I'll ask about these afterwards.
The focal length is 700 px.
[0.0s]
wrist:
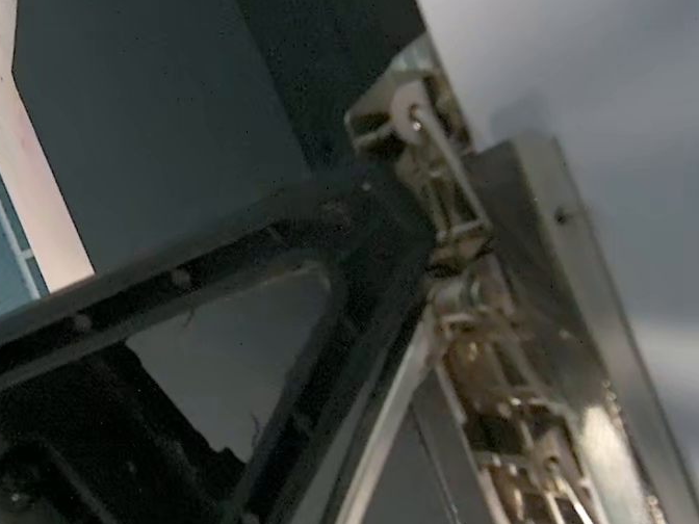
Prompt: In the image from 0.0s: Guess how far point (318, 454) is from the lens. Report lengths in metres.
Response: 0.095 metres

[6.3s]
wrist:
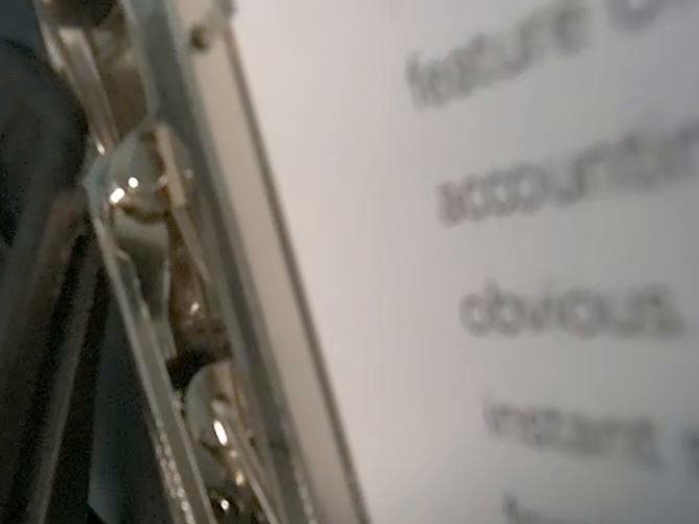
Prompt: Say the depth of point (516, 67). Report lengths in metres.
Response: 0.046 metres

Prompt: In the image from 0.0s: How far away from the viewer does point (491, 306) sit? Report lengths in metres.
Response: 0.103 metres

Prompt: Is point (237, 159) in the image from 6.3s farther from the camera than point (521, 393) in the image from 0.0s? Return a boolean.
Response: false

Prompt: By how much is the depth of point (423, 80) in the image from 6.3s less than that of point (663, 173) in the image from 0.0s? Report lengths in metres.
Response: 0.028 metres

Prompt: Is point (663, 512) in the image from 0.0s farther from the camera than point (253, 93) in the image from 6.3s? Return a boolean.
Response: true

